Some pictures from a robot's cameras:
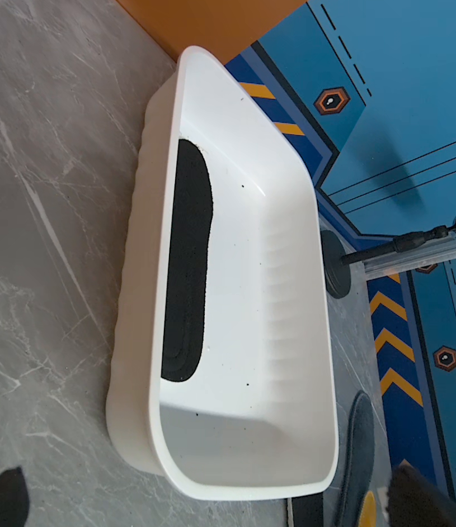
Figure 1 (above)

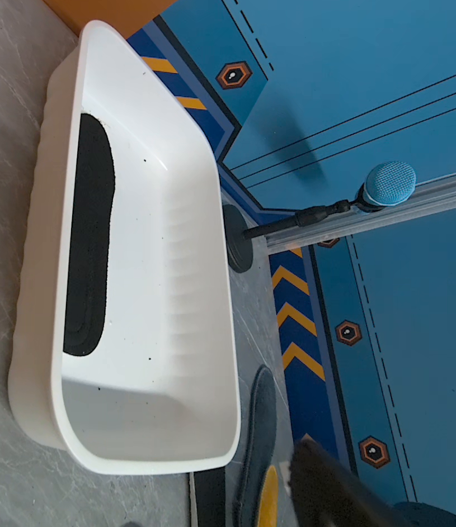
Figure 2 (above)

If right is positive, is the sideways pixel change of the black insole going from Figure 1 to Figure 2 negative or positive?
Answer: negative
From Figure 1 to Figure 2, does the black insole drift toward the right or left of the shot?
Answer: left
